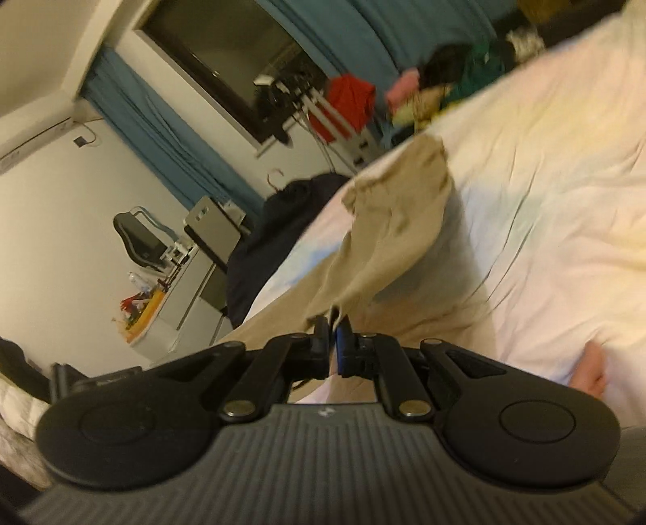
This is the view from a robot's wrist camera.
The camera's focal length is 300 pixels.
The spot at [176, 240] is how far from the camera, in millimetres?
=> 2091 millimetres
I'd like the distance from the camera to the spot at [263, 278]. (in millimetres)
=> 800 millimetres
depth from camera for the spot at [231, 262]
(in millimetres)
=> 839 millimetres
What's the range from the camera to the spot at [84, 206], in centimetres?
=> 147.6 centimetres
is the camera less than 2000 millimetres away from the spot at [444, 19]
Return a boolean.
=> True
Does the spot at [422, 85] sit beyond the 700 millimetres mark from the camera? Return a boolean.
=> True
